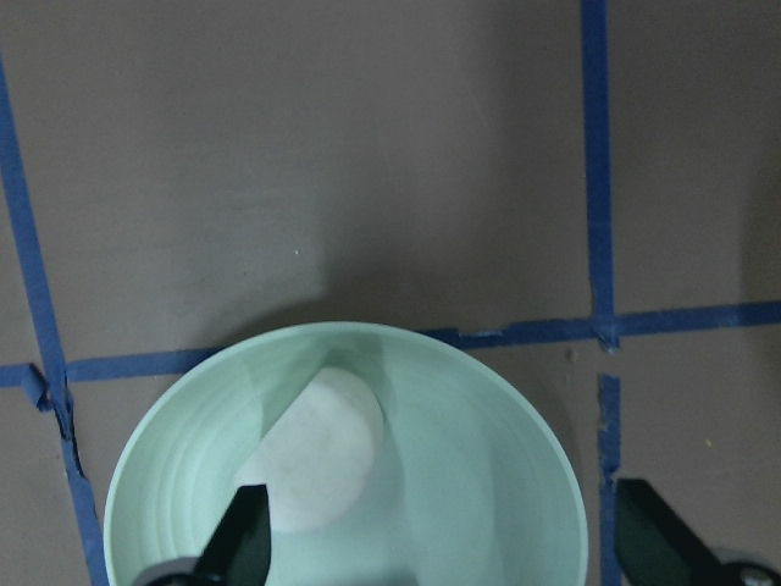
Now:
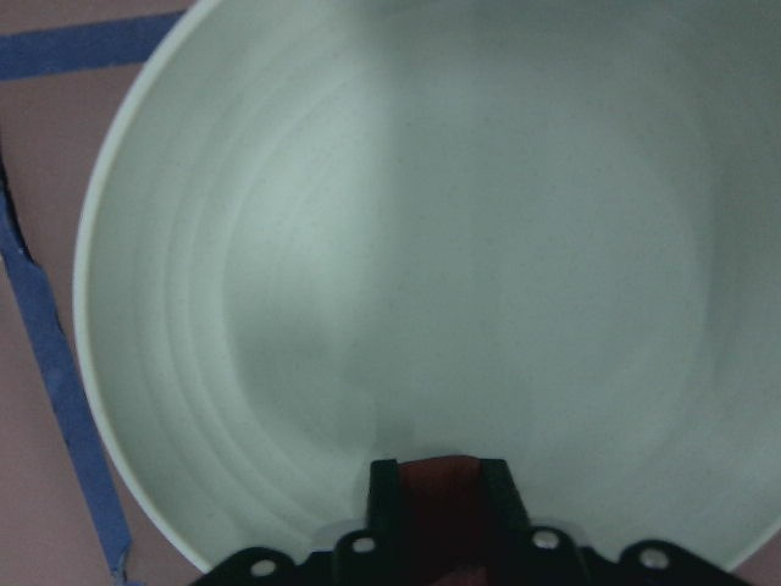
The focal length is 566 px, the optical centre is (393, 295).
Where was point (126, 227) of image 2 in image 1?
[137, 478]
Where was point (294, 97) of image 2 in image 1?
[237, 403]
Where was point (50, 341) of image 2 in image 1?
[89, 523]
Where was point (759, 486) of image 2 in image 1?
out of view
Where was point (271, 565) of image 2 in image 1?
on the gripper
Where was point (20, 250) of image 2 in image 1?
[77, 471]
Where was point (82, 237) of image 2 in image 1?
[112, 488]
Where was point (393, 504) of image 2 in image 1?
on the gripper
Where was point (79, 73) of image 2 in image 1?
[122, 380]
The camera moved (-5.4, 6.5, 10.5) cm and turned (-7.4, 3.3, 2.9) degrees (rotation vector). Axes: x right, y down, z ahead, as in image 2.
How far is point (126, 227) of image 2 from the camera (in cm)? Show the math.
In image 1: (137, 478)
Lens distortion: small
With the camera's turn undone = (137, 478) rotated by (7.4, -3.3, -2.9) degrees = (114, 417)
Disparity in y = 417 - 227 = 190 px
Pixels from centre = 417 - 295 = 122 px
Depth = (focal length * move down - pixels from centre * move ahead) / disparity = (566 * 6.5 - 122 * 10.5) / 190 = (3679 - 1281) / 190 = 2398 / 190 = 12.6 cm
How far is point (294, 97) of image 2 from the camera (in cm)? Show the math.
In image 1: (237, 403)
Lens distortion: small
With the camera's turn undone = (237, 403) rotated by (7.4, -3.3, -2.9) degrees = (208, 338)
Disparity in y = 338 - 97 = 241 px
Pixels from centre = 338 - 295 = 43 px
Depth = (focal length * move down - pixels from centre * move ahead) / disparity = (566 * 6.5 - 43 * 10.5) / 241 = (3679 - 451.5) / 241 = 3227.5 / 241 = 13.4 cm
